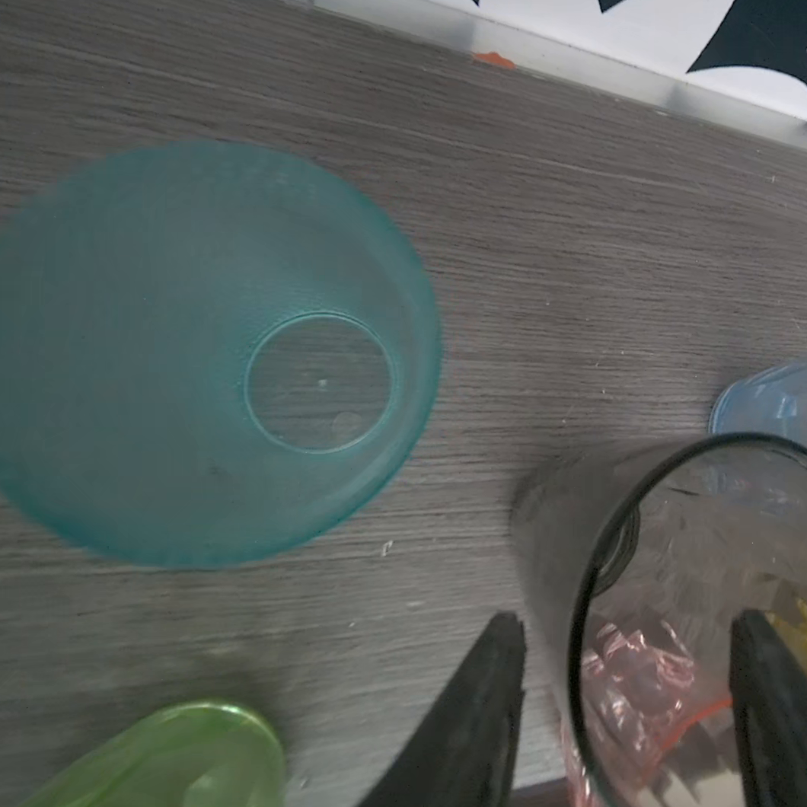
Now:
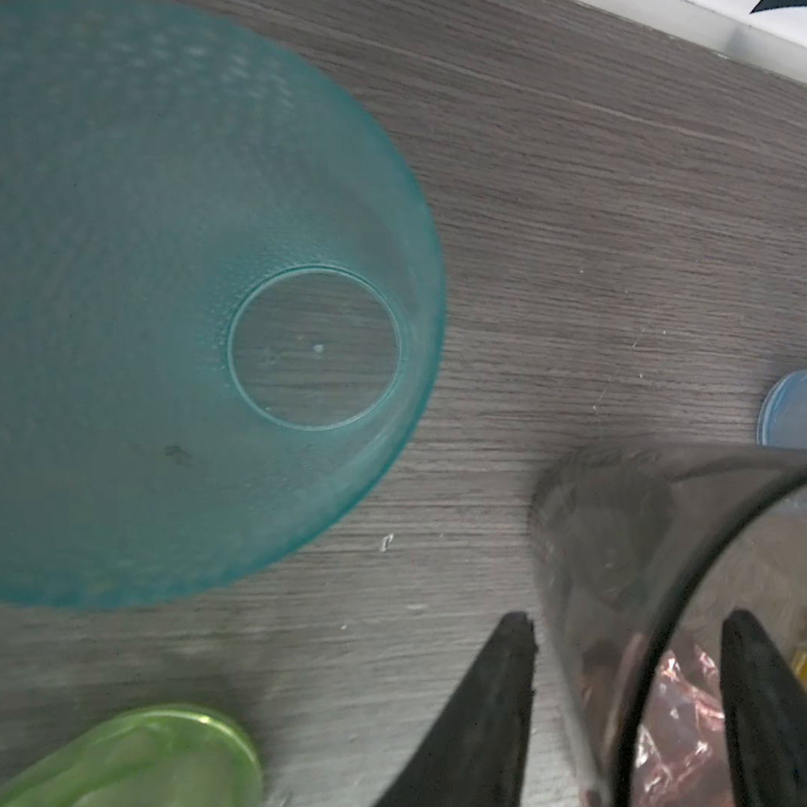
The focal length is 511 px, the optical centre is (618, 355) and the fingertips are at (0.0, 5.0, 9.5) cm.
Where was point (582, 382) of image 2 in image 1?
[552, 400]
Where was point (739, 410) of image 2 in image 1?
[691, 416]
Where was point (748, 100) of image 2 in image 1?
[686, 149]
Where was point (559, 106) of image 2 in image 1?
[522, 164]
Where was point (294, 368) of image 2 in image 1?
[301, 401]
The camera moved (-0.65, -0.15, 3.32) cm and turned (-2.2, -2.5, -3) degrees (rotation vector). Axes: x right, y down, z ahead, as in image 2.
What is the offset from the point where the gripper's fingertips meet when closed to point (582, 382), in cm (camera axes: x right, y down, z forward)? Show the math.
Same point in image 1: (552, 400)
Lens distortion: small
Corrected for the turn = (552, 400) rotated by (2.2, 2.5, 3) degrees = (573, 377)
Disparity in x = 573 - 582 = -9 px, too small to triangulate
Estimated depth ~ 20.7 cm
Right of the camera = (x - centre x) * depth / focal length = (582 - 618) * 20.7 / 511 = -1.5 cm
Down from the camera = (y - centre y) * depth / focal length = (382 - 355) * 20.7 / 511 = 1.1 cm
From the fingertips = (right, down, depth) - fingertips = (-1.5, 1.1, 20.7) - (0.0, 5.0, 9.5) = (-1.5, -3.9, 11.2) cm
If I closed now, would that point be between the fingertips? no
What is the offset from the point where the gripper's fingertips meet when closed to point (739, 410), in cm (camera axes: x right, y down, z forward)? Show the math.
Same point in image 1: (691, 416)
Lens distortion: small
Corrected for the turn = (691, 416) rotated by (2.2, 2.5, 3) degrees = (711, 401)
Disparity in x = 711 - 739 = -28 px
Pixels from centre = 711 - 618 = 93 px
Depth = (focal length * move right - pixels from centre * move ahead) / disparity = (511 * (-0.65) - 93 * 3.32) / (-28) = (-332.15 - 308.76) / (-28) = -640.91 / (-28) = 22.9 cm
Right of the camera ~ 5.4 cm
Down from the camera ~ 2.3 cm
From the fingertips = (right, down, depth) - fingertips = (5.4, 2.3, 22.9) - (0.0, 5.0, 9.5) = (5.4, -2.7, 13.4) cm
If I closed now, would that point be between the fingertips? no
